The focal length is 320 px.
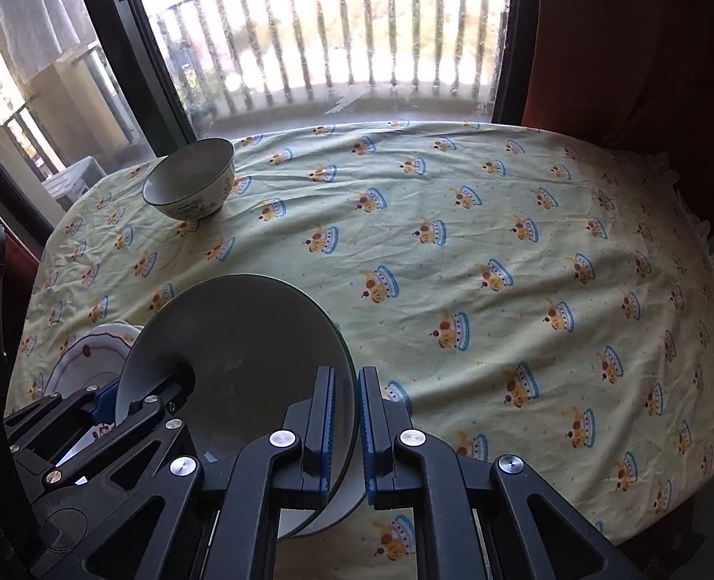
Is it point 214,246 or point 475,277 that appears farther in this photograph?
point 214,246

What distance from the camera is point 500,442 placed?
0.222 meters

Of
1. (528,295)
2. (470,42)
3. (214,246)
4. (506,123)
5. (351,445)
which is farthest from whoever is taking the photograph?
(506,123)

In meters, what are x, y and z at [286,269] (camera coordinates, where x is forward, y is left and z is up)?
(0.320, 0.072, 0.021)

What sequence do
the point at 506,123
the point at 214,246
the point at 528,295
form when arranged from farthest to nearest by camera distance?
the point at 506,123, the point at 214,246, the point at 528,295

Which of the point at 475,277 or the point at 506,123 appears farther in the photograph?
the point at 506,123

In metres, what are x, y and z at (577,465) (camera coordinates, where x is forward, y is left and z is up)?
(0.200, -0.199, -0.154)

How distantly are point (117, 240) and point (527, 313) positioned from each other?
532 millimetres

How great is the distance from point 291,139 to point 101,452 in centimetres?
46.9

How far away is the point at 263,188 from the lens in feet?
1.282

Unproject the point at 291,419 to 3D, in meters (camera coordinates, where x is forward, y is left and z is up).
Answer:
(0.089, 0.020, -0.039)

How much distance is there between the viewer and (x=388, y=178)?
0.383 meters

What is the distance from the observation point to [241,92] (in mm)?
563

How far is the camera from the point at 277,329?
0.452 ft

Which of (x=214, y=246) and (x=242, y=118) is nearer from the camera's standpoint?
(x=214, y=246)

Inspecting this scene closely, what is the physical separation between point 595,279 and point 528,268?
0.307 ft

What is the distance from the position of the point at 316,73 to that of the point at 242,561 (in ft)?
2.319

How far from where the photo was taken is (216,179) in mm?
305

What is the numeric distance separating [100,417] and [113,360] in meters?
0.162

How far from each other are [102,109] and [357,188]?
8.583 ft

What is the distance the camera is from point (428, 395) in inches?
9.72

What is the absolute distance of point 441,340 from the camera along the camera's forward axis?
27.2 centimetres

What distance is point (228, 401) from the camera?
0.146m
